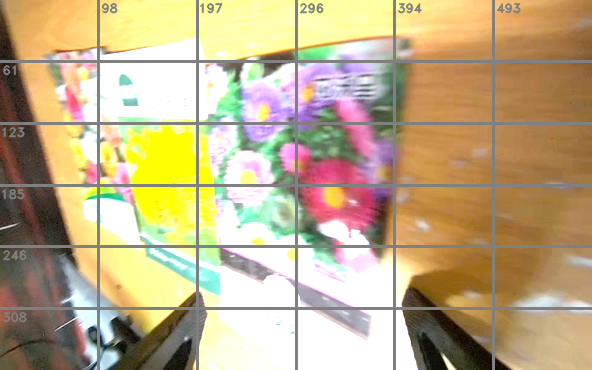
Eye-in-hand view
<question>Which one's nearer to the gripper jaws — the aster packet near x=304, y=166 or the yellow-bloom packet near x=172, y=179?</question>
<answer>aster packet</answer>
